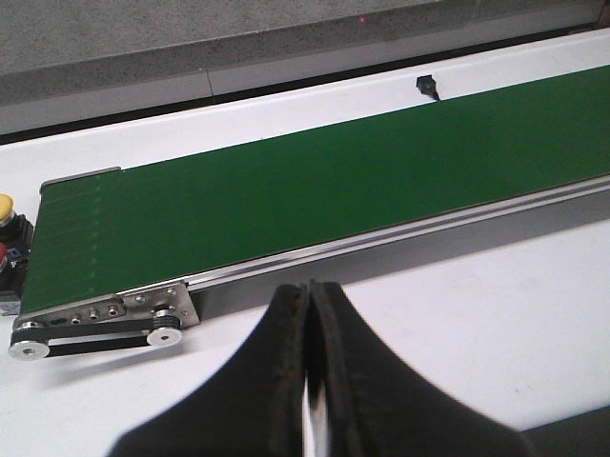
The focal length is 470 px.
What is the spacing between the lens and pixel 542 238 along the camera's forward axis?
1.516ft

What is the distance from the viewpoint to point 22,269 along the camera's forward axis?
0.434m

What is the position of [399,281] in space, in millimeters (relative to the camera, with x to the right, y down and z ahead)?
(89, 70, 441)

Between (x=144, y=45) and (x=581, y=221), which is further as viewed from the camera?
(x=144, y=45)

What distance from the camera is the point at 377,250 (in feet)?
1.532

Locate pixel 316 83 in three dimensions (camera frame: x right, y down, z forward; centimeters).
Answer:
(1.6, -17.7, 66.8)

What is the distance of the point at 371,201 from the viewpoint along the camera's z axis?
1.364 ft

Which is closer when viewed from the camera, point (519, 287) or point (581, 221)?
point (519, 287)

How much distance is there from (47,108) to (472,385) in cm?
58.3

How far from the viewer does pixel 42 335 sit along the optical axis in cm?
35.1

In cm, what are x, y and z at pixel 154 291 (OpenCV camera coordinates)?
(-12.1, 6.8, 37.5)

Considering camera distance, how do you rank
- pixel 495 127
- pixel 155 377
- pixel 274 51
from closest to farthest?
pixel 155 377 < pixel 495 127 < pixel 274 51

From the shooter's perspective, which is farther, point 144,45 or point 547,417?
point 144,45

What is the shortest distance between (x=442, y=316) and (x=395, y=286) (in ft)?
0.164

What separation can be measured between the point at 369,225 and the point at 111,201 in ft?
0.790

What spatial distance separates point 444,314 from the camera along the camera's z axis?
0.415m

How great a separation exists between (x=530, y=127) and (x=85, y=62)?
1.657ft

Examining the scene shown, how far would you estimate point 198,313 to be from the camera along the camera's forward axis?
1.414 ft

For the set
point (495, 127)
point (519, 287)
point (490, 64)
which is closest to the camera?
point (519, 287)

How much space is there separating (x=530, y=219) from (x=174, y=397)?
376 mm

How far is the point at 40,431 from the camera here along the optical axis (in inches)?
14.59

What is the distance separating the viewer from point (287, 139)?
0.481m

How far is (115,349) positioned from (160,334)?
40 millimetres
